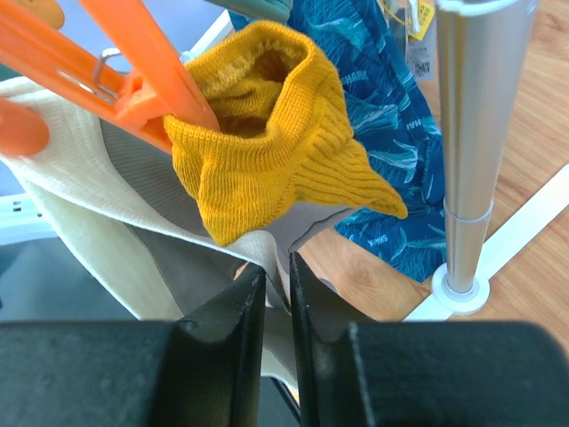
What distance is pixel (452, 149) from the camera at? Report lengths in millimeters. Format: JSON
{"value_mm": 126}
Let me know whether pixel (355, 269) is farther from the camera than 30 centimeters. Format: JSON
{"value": true}
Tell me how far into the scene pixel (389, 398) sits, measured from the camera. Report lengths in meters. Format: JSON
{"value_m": 0.035}
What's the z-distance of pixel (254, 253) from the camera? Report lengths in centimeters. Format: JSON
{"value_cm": 13.8}
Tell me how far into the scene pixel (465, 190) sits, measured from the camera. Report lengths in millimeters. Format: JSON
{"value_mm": 148}
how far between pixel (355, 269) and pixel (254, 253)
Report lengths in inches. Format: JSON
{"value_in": 12.9}
